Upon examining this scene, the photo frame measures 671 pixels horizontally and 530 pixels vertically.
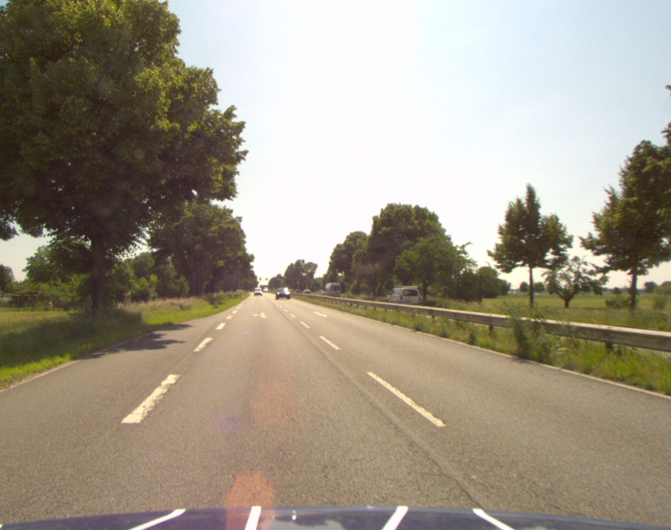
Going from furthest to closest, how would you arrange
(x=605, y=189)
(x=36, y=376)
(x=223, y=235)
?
1. (x=223, y=235)
2. (x=605, y=189)
3. (x=36, y=376)

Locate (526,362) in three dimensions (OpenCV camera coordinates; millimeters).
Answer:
(3764, 2021, 9641)

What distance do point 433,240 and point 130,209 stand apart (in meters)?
47.6

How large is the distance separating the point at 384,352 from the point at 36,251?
249 ft

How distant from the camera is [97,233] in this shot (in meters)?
17.1

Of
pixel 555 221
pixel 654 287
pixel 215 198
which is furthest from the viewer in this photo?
pixel 654 287

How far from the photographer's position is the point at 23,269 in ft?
211

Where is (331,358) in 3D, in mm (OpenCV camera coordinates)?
(-190, 2152, 9995)

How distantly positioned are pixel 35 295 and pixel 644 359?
2242 inches

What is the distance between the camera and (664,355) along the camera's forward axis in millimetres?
7699

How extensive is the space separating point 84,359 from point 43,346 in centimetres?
299

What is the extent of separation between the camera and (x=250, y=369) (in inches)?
340

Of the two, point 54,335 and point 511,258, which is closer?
point 54,335

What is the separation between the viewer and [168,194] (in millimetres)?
18134

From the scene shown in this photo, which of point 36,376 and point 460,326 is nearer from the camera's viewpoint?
point 36,376

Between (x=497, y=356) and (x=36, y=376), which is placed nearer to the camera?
(x=36, y=376)

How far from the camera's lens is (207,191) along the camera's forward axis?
18561 millimetres

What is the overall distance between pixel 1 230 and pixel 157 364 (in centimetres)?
1448

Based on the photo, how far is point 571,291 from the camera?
2246 inches

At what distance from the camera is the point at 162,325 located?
1875 centimetres

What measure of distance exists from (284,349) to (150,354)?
3.54m

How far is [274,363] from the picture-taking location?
9.38 m

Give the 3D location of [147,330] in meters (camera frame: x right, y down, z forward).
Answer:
(-7.27, 2.51, 15.48)
